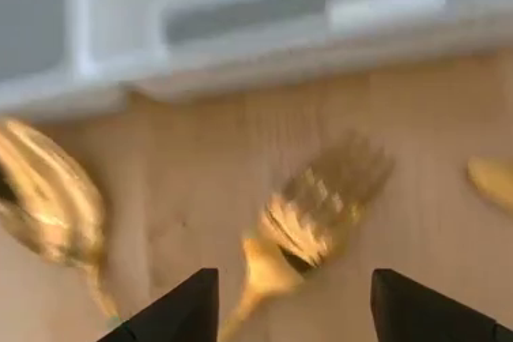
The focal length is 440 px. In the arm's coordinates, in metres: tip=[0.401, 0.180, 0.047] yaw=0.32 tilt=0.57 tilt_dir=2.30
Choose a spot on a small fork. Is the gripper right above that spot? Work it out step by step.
Small fork: pixel (304, 222)
Where the gripper would land: (328, 286)
Error right in the picture ≈ -0.005 m
Error up in the picture ≈ 0.021 m
Picture right, in the arm's axes = (cos(yaw), sin(yaw)) = (cos(0.32), sin(0.32)) = (0.949, 0.315)
Picture up, in the arm's axes = (-sin(yaw), cos(yaw)) = (-0.315, 0.949)
Move = error right * picture right + error up * picture up = -0.005 * (0.949, 0.315) + 0.021 * (-0.315, 0.949) = (-0.011, 0.018) m
Target = tip + move = (0.401, 0.180) + (-0.011, 0.018) = (0.390, 0.198) m
Distance to move = sqrt((-0.011)^2 + 0.018^2) = 0.021 m
Lined up (within 0.02 m)? 0.021 >= 0.02, so no
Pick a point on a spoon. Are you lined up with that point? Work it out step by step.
Spoon: pixel (38, 205)
Where the gripper would land: (328, 286)
Error right in the picture ≈ -0.108 m
Error up in the picture ≈ 0.030 m
Picture right, in the arm's axes = (cos(yaw), sin(yaw)) = (cos(0.32), sin(0.32)) = (0.949, 0.315)
Picture up, in the arm's axes = (-sin(yaw), cos(yaw)) = (-0.315, 0.949)
Move = error right * picture right + error up * picture up = -0.108 * (0.949, 0.315) + 0.030 * (-0.315, 0.949) = (-0.112, -0.006) m
Target = tip + move = (0.401, 0.180) + (-0.112, -0.006) = (0.289, 0.174) m
Distance to move = sqrt((-0.112)^2 + (-0.006)^2) = 0.112 m
Lined up (within 0.02 m)? 0.112 >= 0.02, so no
